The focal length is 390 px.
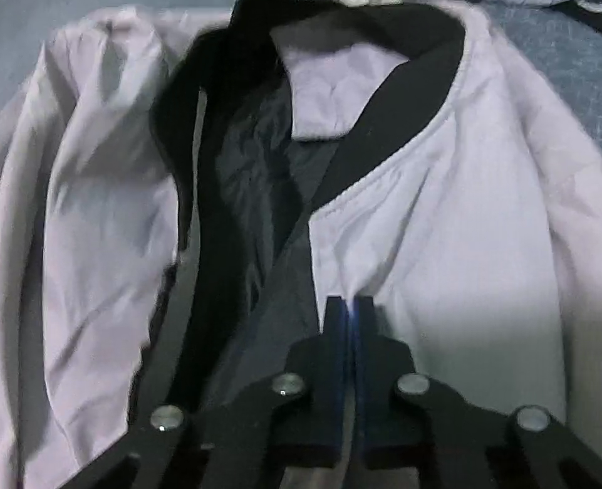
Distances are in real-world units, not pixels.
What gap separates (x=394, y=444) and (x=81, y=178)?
17.1 cm

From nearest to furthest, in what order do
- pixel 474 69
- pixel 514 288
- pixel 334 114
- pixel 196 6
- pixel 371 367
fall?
pixel 371 367 → pixel 514 288 → pixel 474 69 → pixel 334 114 → pixel 196 6

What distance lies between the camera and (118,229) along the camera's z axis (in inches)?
7.01

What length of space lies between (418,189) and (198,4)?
0.943 ft

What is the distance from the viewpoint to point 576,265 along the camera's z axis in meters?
0.117

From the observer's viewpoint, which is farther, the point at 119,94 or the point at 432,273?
the point at 119,94

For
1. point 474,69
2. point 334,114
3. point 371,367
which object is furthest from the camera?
point 334,114

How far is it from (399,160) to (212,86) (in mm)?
129

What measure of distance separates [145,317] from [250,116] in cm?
12.5

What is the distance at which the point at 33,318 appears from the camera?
0.579 feet

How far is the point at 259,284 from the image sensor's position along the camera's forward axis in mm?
174

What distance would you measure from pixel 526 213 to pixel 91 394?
20.9cm

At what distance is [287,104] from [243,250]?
9.2cm

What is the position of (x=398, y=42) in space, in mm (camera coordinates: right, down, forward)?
(54, -117, 197)

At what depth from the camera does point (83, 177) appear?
164 millimetres

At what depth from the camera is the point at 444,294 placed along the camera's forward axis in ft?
0.421

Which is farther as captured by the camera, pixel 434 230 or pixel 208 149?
pixel 208 149

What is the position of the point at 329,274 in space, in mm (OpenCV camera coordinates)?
(10, 11, 139)

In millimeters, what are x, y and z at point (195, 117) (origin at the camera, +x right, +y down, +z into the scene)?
(-61, -70, 204)

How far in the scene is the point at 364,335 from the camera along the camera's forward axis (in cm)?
10.2

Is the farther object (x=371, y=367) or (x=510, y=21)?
(x=510, y=21)

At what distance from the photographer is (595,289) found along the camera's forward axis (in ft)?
0.357

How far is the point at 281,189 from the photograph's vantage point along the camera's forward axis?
19.2 cm
